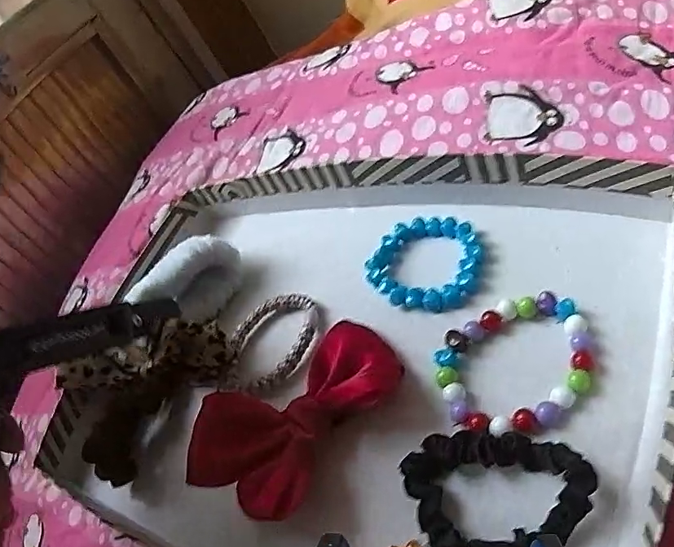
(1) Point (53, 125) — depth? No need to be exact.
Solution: Roughly 0.57 m
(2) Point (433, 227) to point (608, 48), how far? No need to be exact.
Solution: Roughly 0.20 m
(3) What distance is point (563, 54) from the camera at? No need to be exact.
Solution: Roughly 0.31 m
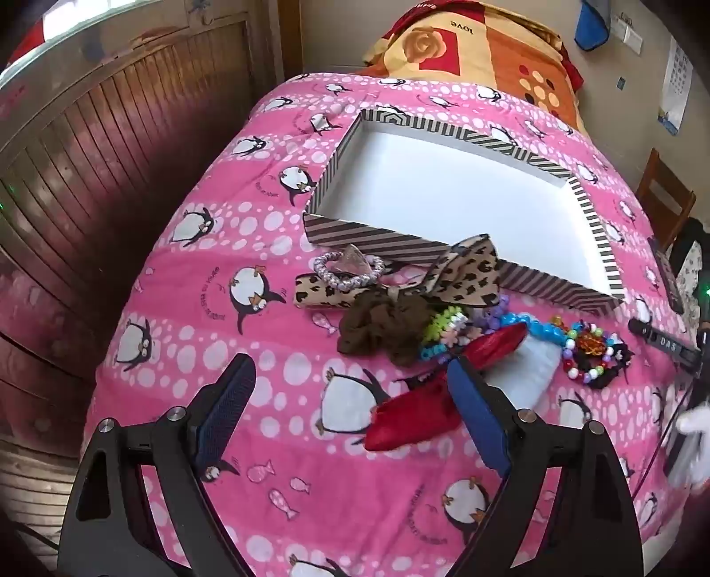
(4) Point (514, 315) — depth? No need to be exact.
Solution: Roughly 0.17 m
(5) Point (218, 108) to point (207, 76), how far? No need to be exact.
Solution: Roughly 0.09 m
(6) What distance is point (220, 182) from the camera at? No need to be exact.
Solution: Roughly 0.27 m
